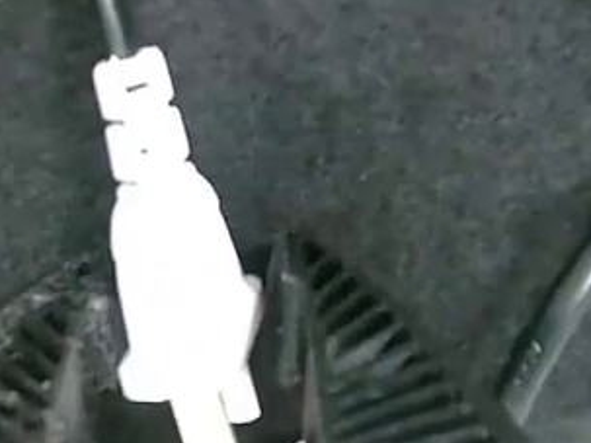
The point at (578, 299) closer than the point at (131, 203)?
No
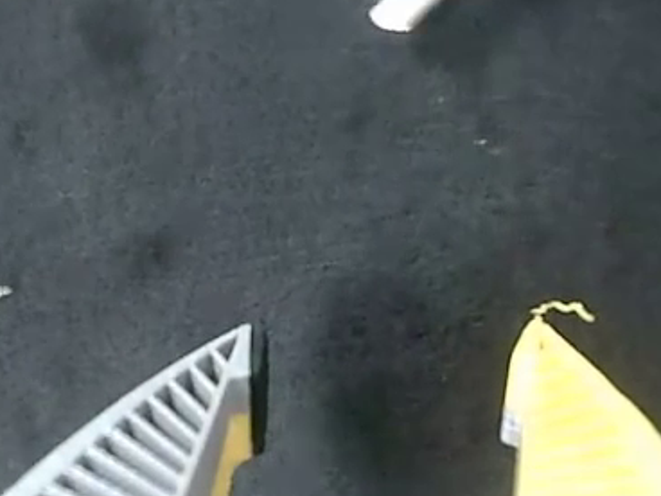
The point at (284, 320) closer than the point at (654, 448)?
No
